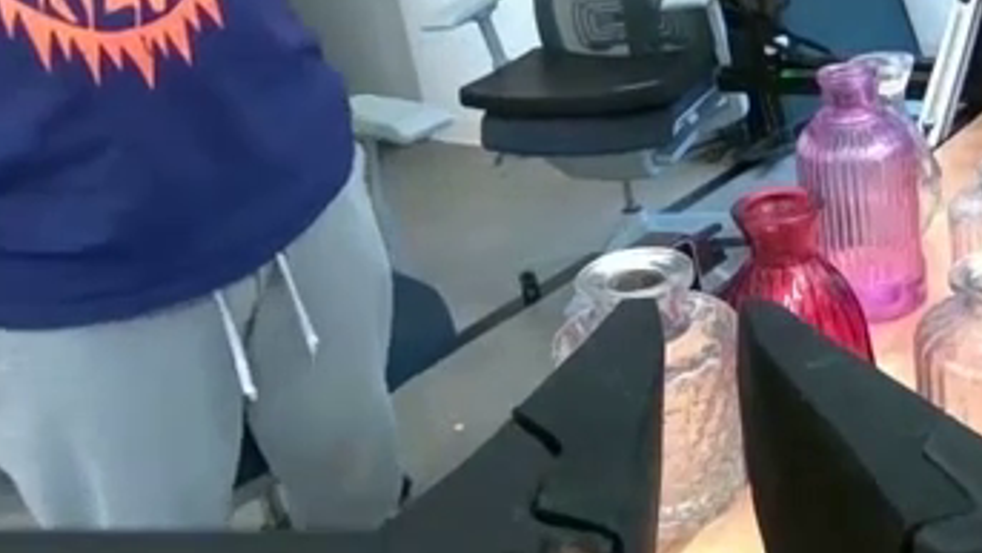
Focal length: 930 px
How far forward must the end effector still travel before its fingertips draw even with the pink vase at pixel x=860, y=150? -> 341 mm
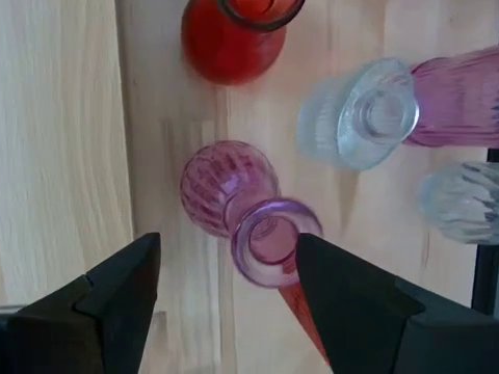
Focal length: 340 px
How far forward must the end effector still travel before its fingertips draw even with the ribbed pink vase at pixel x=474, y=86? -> 100 mm
